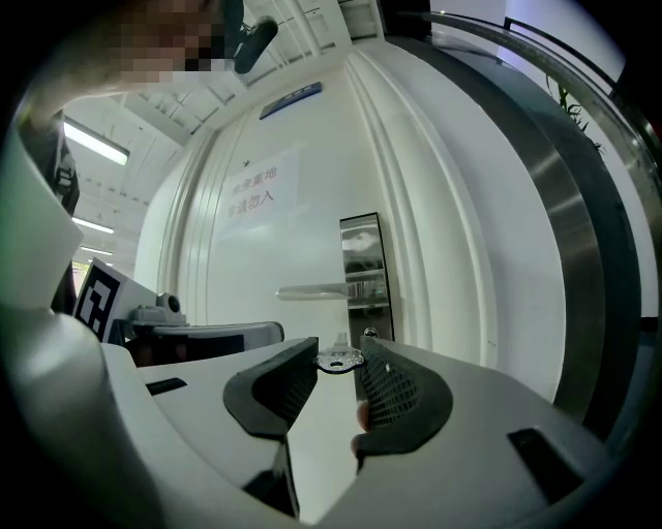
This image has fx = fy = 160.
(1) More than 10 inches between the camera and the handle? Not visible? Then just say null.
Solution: No
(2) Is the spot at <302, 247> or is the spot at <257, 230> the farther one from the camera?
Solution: spot at <257, 230>
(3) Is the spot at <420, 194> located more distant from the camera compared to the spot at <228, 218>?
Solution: No
